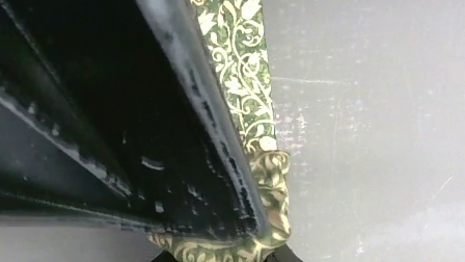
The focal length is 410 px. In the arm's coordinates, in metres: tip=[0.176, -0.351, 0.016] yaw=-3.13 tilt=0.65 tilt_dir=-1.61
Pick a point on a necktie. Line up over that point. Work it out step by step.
Necktie: pixel (243, 67)
Where the gripper would land: (229, 233)
Offset right in the picture ~ 0.006 m
Offset up in the picture ~ 0.059 m
Picture right, in the arm's axes = (cos(yaw), sin(yaw)) = (cos(-3.13), sin(-3.13)) = (-1.000, -0.012)
Picture up, in the arm's axes = (-sin(yaw), cos(yaw)) = (0.012, -1.000)
Move = offset right * picture right + offset up * picture up = 0.006 * (-1.000, -0.012) + 0.059 * (0.012, -1.000) = (-0.005, -0.059) m
New position = tip + move = (0.176, -0.351) + (-0.005, -0.059) = (0.171, -0.410) m
Distance to move = sqrt((-0.005)**2 + (-0.059)**2) = 0.059 m
Already lined up (within 0.02 m)? 0.059 >= 0.02, so no
